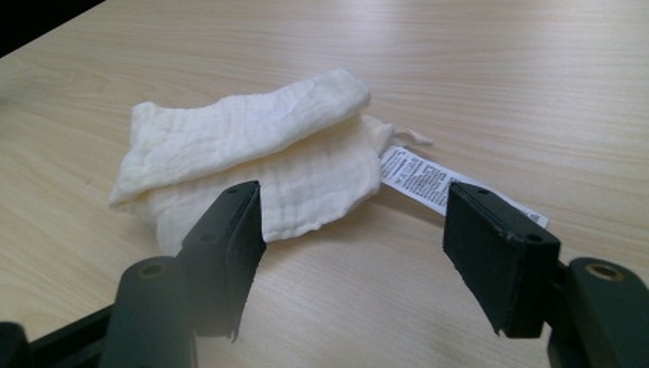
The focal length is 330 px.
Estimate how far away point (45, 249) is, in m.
0.205
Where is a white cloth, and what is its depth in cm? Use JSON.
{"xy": [290, 138], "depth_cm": 17.7}
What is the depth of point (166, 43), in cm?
39.0
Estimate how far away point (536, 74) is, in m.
0.222
